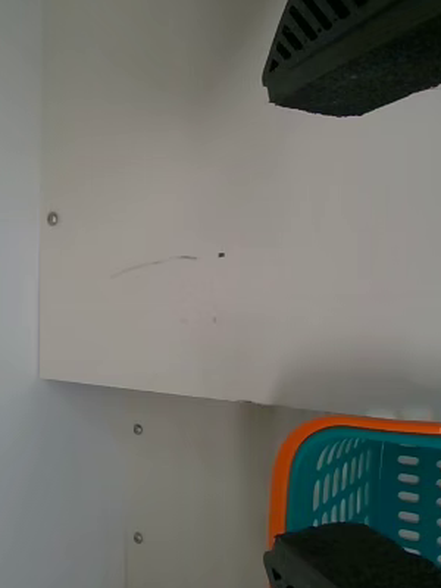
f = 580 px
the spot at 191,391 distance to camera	0.526 m
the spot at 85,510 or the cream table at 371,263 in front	the cream table at 371,263
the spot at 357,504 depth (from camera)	0.474 m
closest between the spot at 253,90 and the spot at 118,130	the spot at 253,90
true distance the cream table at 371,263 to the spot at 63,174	0.339 m
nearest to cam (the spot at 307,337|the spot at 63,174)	the spot at 307,337
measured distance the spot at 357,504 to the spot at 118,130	0.409 m
